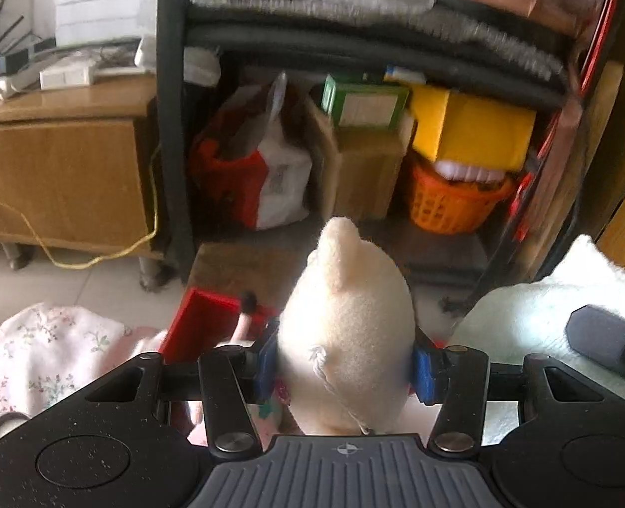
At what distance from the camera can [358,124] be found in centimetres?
59.6

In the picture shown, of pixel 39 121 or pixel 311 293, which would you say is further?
pixel 39 121

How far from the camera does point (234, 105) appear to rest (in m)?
0.607

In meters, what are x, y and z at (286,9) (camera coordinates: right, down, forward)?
(-0.035, -0.268, 0.348)

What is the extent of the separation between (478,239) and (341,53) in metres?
0.492

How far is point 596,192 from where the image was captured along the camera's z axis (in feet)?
2.016

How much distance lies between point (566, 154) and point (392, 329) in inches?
19.12

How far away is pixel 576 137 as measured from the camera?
0.408 m

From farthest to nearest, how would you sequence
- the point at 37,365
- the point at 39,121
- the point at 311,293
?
the point at 39,121 → the point at 37,365 → the point at 311,293

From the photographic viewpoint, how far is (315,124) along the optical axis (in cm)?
60.0

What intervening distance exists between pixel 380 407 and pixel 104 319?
33.3 centimetres

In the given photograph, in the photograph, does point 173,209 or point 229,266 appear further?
point 173,209

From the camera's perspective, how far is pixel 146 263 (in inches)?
26.01

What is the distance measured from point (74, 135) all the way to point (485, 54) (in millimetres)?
574

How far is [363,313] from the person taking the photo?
0.351 feet

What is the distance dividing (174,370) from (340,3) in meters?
0.395

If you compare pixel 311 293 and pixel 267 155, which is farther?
pixel 267 155

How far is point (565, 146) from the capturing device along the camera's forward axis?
1.376 ft

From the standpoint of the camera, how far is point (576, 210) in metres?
0.509

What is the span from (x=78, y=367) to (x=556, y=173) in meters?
0.638

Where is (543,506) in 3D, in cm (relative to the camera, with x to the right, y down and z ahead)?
(3.4, 3.9, 3.9)

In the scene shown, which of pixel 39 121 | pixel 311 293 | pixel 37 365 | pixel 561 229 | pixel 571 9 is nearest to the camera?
pixel 311 293

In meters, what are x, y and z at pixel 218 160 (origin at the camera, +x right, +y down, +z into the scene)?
(-0.139, -0.136, 0.524)
